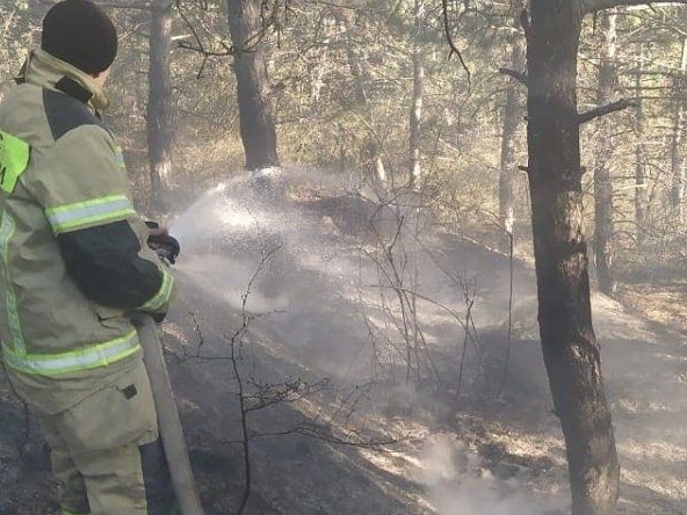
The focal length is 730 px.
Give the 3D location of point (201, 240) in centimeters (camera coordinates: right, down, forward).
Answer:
(-238, -28, 1233)

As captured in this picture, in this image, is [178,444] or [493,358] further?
[493,358]

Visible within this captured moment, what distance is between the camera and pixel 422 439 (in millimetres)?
7595

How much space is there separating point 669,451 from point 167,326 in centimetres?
567

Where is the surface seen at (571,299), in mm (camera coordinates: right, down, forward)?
(1668, 309, 5356)

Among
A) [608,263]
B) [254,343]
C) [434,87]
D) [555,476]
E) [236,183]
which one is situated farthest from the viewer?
[434,87]

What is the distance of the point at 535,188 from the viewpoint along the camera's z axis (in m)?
5.30

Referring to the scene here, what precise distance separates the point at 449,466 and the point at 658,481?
213 cm

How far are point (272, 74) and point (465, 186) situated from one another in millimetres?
8059

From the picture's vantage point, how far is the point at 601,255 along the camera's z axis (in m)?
16.8

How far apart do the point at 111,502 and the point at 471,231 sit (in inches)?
736

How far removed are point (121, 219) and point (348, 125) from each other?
51.5 ft

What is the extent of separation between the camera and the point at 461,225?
19965 millimetres

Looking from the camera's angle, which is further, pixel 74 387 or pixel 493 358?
pixel 493 358

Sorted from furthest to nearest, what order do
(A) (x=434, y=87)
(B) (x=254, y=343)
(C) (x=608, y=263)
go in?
(A) (x=434, y=87), (C) (x=608, y=263), (B) (x=254, y=343)

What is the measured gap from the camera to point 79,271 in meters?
2.33

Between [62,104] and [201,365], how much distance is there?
16.3 ft

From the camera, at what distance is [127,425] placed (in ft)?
8.06

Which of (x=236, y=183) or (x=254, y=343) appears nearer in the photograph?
(x=254, y=343)

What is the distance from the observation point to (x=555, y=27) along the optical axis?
16.8 ft

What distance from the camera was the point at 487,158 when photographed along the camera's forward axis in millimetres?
27860

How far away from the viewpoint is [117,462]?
250 centimetres

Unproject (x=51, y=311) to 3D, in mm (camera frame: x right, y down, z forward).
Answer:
(-936, 173, 2373)
